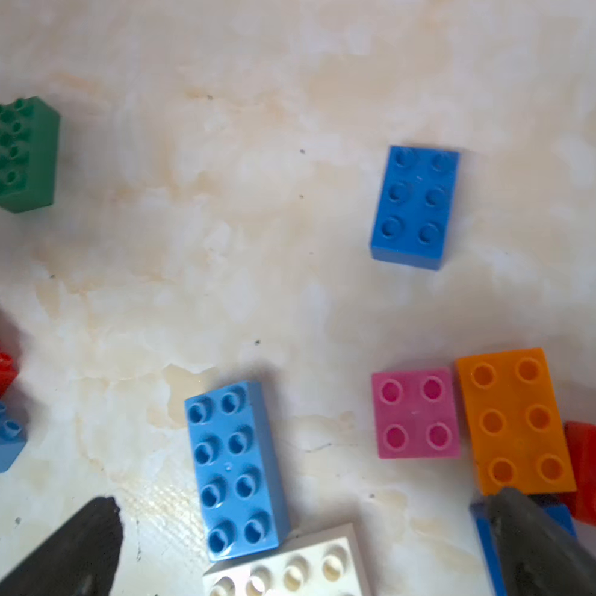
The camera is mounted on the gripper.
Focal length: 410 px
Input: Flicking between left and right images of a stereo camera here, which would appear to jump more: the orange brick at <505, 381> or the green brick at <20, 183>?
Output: the orange brick
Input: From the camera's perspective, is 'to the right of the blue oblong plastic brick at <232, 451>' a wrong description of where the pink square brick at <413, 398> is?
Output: no
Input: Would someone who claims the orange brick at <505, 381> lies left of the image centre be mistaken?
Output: yes
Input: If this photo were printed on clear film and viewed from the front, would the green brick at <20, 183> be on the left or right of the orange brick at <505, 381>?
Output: left
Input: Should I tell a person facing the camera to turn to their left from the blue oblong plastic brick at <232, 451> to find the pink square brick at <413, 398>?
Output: yes
